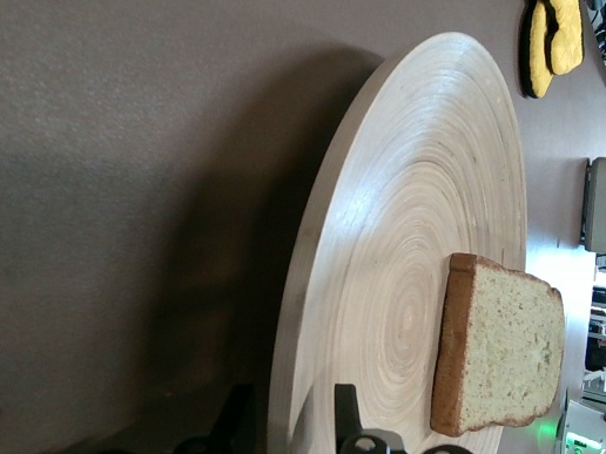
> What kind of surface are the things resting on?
They are on a plain, flat, brownish-grey surface that looks like a tabletop.
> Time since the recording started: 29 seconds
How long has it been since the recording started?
It has been 29 seconds since the recording started.
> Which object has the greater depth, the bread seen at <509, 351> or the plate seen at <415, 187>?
the bread
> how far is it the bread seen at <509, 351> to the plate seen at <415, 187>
approximately 156 mm
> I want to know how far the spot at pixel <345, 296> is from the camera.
approximately 196 mm
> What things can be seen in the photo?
There is a slice of bread, a round wooden plate, a yellow and black item, a grey object at the edge, and parts of a black gripper.
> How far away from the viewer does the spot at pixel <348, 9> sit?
approximately 210 mm
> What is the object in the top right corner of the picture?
It is a yellow and black item that looks soft, but exactly what it is isn't clear.
